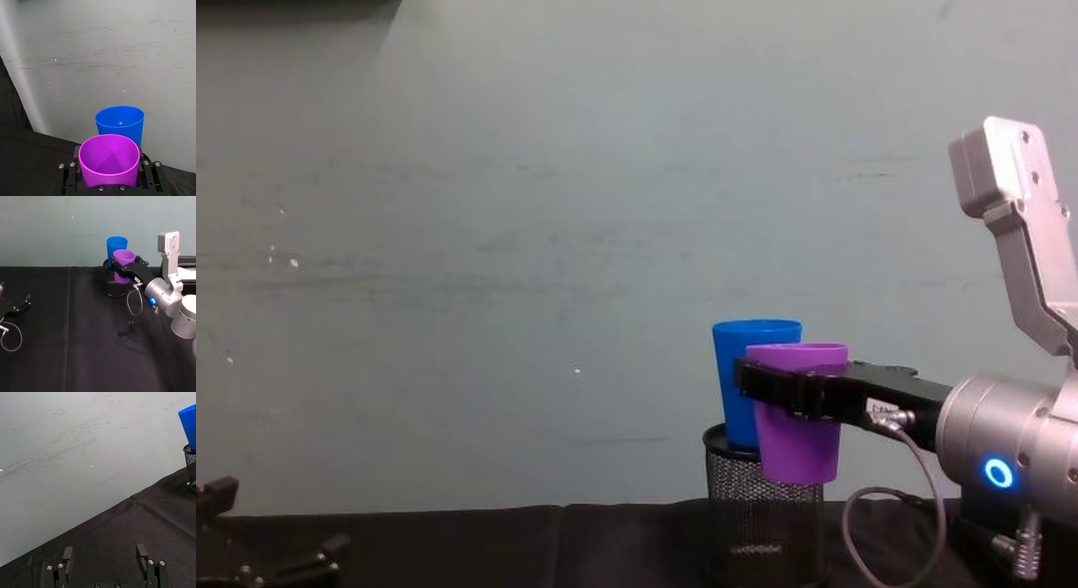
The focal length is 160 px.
dist the purple cup near (109, 161) to the spot at pixel (17, 57)?
Answer: 85.4 cm.
For the log: distance between the spot at pixel (170, 77) and the spot at pixel (66, 79)?
Answer: 44.5 cm.
The purple cup near (109, 161) and the spot at pixel (170, 77): which is further from the camera?
Answer: The spot at pixel (170, 77).
Which object, the spot at pixel (58, 161) or the spot at pixel (17, 56), has more distance to the camera?
Answer: The spot at pixel (17, 56).
what depth is the spot at pixel (46, 101) at
Answer: 89.0 cm.
Judging by depth only, is the spot at pixel (163, 137) nearer to the viewer than the spot at pixel (17, 57)?
Answer: Yes.
How far off is the spot at pixel (66, 79) from whoever took this picture?
Answer: 75.1 cm.
Tell me the distance between the spot at pixel (17, 56) and the spot at pixel (46, 101).
Answer: 28.1 cm.
